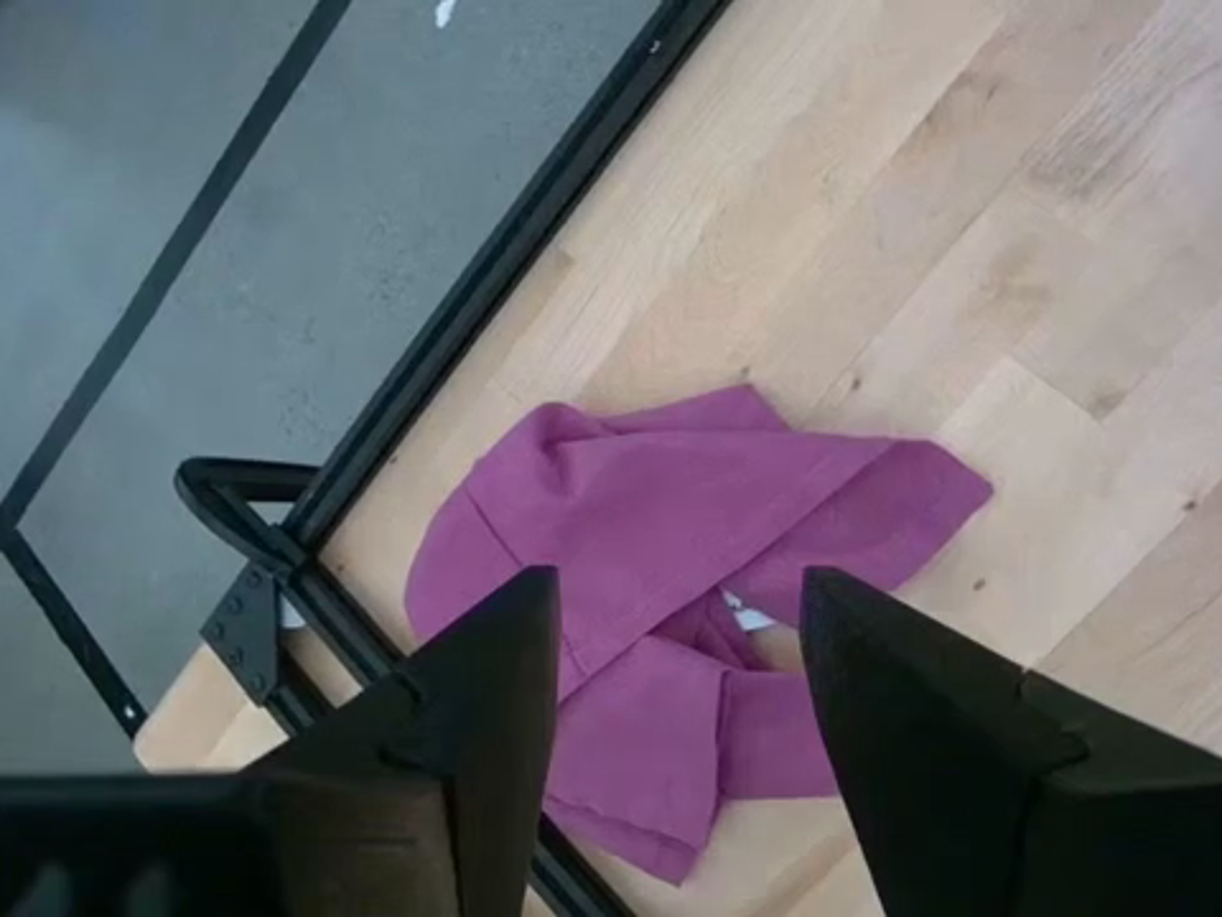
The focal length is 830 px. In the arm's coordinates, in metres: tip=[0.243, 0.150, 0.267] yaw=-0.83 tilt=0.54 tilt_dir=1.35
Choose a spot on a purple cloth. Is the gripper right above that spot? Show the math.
Purple cloth: at (681, 500)
Where the gripper would land: (835, 559)
Gap right in the picture ≈ -0.064 m
Gap up in the picture ≈ 0.026 m
Picture right, in the arm's axes = (cos(yaw), sin(yaw)) = (cos(-0.83), sin(-0.83)) = (0.675, -0.738)
Picture up, in the arm's axes = (-sin(yaw), cos(yaw)) = (0.738, 0.675)
Move = gap right × picture right + gap up × picture up = -0.064 × (0.675, -0.738) + 0.026 × (0.738, 0.675) = (-0.024, 0.065) m
Target = tip + move = (0.243, 0.150) + (-0.024, 0.065) = (0.219, 0.215) m
Length of the move = √((-0.024)² + 0.065²) = 0.069 m
Lined up (within 0.02 m)? 0.069 ≥ 0.02, so no
